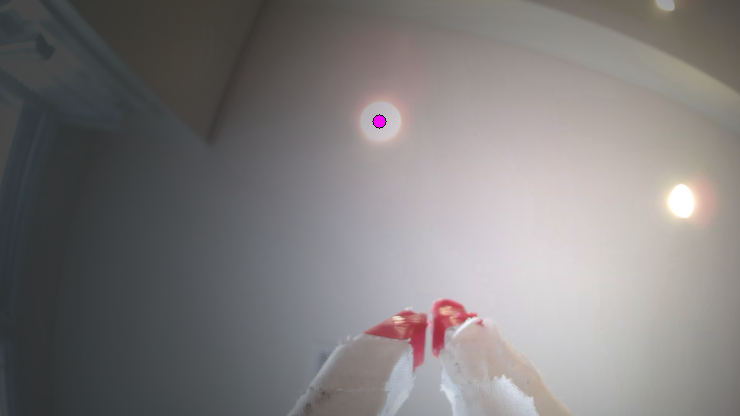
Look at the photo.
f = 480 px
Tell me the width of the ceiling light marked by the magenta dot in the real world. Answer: 6.8 centimetres
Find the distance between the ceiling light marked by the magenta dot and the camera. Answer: 77.2 centimetres
